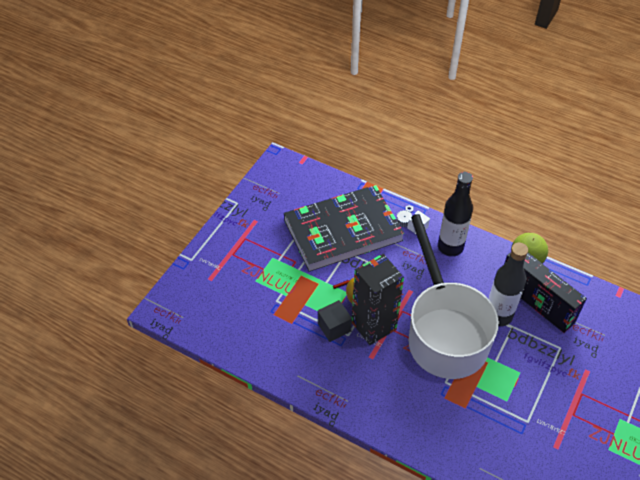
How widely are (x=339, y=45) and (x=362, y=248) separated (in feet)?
5.591

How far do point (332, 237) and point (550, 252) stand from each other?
3.718ft

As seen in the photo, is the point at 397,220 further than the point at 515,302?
Yes

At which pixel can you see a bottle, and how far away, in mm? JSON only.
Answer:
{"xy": [509, 285], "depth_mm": 1613}

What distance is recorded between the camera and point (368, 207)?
6.184ft

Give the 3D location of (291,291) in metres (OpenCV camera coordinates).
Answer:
(-0.061, 0.111, 1.779)

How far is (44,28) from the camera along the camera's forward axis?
3391mm

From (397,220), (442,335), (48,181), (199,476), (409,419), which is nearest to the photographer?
(409,419)

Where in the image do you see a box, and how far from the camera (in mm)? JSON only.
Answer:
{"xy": [550, 294], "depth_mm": 1678}

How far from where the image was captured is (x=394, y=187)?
9.422ft

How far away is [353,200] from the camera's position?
189.8 cm

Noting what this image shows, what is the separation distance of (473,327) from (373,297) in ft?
0.923

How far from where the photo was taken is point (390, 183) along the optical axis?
2.883 metres

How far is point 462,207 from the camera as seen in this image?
1.713 m

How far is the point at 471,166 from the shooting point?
2932mm

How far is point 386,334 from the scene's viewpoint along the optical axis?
5.599 feet

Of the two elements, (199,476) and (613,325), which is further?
(199,476)

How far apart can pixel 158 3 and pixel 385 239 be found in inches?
82.94

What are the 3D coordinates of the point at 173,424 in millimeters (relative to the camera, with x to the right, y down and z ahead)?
(-413, 521, 2336)
